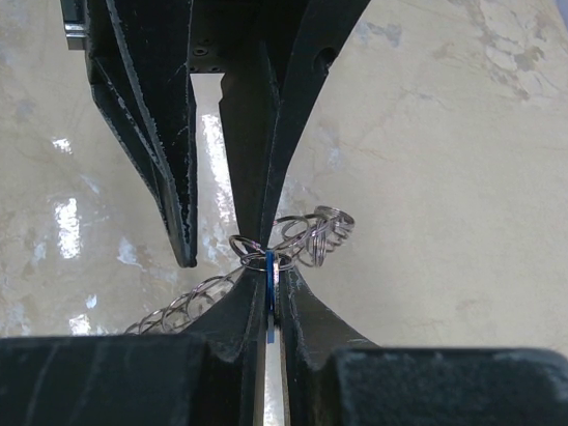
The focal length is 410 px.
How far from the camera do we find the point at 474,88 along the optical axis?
0.466 m

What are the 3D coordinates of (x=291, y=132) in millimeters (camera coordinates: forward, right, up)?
(137, 3, 27)

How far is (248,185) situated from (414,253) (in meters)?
0.281

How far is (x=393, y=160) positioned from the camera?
418 mm

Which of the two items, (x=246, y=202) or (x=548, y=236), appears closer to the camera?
(x=246, y=202)

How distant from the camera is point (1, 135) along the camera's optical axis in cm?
34.7

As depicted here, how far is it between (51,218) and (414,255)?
1.075 feet

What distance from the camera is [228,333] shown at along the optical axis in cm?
8.0

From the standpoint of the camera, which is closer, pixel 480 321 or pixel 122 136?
pixel 122 136

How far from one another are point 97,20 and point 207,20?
3.5 cm

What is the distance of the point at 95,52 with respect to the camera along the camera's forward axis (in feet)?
0.433

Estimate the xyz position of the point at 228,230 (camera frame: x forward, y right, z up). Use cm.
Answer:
(36.4, -5.0, -1.6)

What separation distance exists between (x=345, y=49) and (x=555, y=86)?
0.866 feet

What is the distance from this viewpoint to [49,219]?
33.6 cm

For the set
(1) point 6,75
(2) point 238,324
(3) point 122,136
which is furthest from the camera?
(1) point 6,75

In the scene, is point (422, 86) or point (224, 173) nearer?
point (224, 173)

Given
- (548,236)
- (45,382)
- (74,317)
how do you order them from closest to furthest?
1. (45,382)
2. (74,317)
3. (548,236)

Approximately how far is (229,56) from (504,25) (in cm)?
48.2

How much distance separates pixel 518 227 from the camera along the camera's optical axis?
0.426m

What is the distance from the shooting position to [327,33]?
0.386ft

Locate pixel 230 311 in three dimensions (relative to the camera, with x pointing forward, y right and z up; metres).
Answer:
(0.093, -0.012, -0.023)

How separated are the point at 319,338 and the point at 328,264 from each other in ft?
0.981

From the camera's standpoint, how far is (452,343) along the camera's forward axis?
1.237 feet
